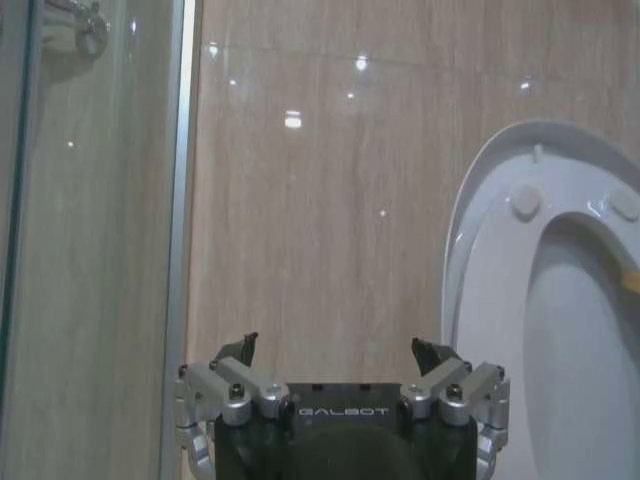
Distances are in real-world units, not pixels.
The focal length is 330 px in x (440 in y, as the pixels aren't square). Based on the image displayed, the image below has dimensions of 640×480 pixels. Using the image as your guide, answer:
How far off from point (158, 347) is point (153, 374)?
0.034 meters

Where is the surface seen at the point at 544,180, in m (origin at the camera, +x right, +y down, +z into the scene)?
(0.339, -0.078, 0.485)

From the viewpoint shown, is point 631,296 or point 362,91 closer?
point 631,296

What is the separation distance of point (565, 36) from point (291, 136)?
27.35 inches

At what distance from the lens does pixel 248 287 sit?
64.2 cm

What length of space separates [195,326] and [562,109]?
899mm

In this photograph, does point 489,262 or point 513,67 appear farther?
point 513,67

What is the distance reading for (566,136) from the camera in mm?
490

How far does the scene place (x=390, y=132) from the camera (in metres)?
0.717

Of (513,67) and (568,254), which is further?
(513,67)

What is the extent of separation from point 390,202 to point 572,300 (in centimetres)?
34.4

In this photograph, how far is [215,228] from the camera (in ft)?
2.143

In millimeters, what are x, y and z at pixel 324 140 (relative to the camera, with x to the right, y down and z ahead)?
(8, -175, 701)

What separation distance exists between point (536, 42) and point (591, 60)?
0.140 m

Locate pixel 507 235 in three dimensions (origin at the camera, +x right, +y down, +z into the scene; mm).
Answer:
(257, -14, 442)

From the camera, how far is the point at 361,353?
2.112ft

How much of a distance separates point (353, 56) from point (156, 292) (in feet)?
1.798

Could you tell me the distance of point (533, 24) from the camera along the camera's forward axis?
77.1 centimetres

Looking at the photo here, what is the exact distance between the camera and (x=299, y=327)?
63.9 cm

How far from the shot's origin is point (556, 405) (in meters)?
0.432

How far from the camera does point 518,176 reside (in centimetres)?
48.9
